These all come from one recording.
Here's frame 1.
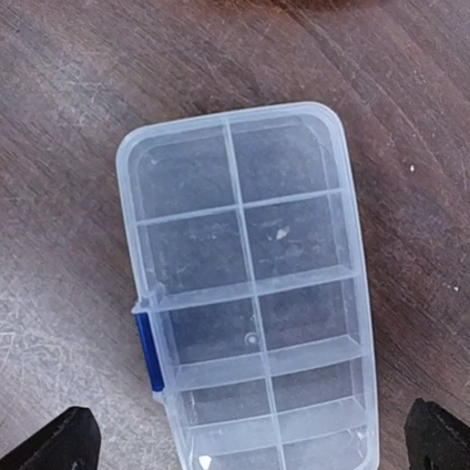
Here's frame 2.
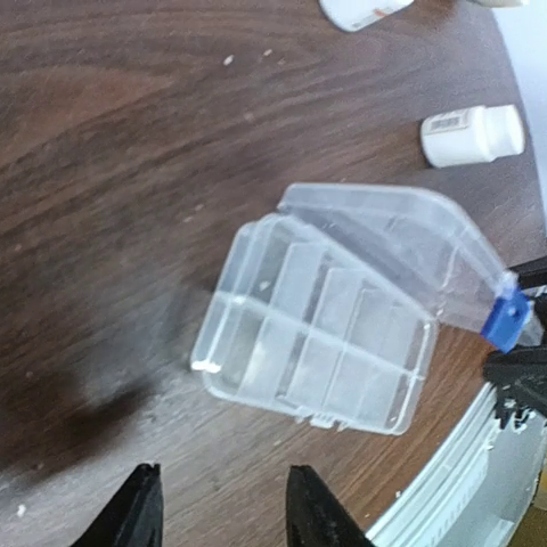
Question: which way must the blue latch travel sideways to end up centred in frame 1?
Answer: right

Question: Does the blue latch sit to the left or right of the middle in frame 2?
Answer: right

